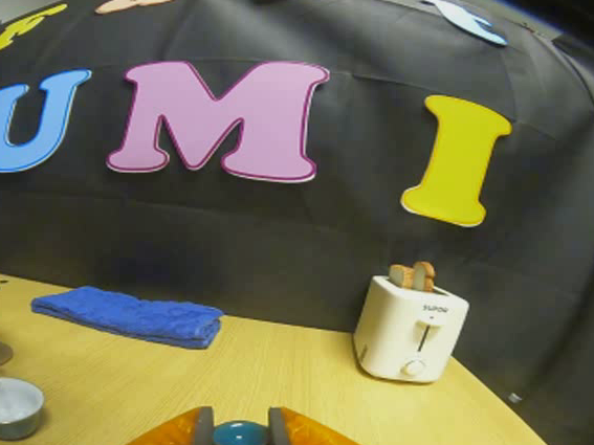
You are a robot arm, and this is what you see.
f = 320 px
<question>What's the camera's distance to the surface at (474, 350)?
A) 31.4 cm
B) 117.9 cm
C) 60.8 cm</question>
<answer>C) 60.8 cm</answer>
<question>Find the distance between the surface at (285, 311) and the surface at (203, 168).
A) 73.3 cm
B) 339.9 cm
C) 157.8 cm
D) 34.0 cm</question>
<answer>D) 34.0 cm</answer>
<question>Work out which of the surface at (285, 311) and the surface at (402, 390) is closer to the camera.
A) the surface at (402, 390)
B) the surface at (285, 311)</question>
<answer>A) the surface at (402, 390)</answer>
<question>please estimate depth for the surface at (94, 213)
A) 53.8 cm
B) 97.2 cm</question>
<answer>A) 53.8 cm</answer>
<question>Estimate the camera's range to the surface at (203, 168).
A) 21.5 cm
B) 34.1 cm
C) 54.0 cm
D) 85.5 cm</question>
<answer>C) 54.0 cm</answer>
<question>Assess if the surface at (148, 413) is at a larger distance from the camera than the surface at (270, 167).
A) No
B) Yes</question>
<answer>A) No</answer>
